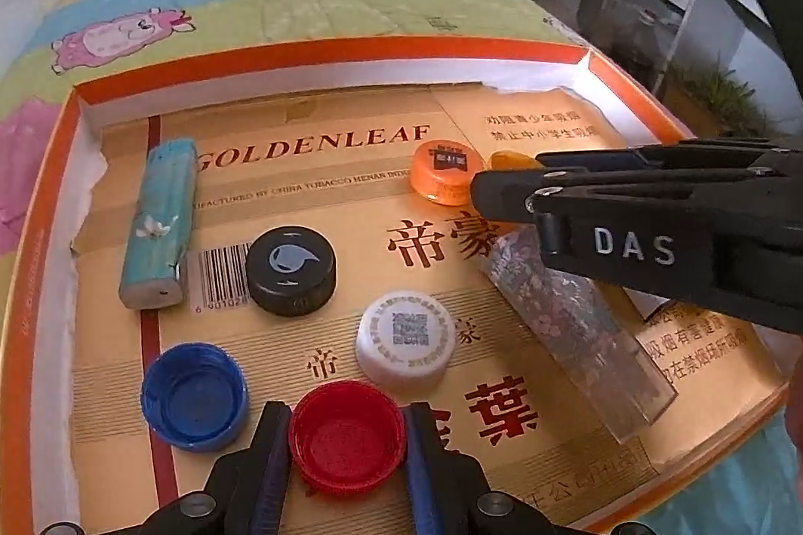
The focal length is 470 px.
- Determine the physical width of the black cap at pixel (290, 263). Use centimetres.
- 2.8 cm
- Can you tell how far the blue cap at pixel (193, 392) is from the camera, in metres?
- 0.123 m
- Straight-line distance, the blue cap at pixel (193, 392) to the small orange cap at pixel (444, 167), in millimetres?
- 124 mm
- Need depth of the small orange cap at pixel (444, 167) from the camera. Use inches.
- 7.0 in
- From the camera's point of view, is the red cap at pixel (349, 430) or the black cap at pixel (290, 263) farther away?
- the black cap
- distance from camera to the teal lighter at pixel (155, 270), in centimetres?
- 14.0 cm
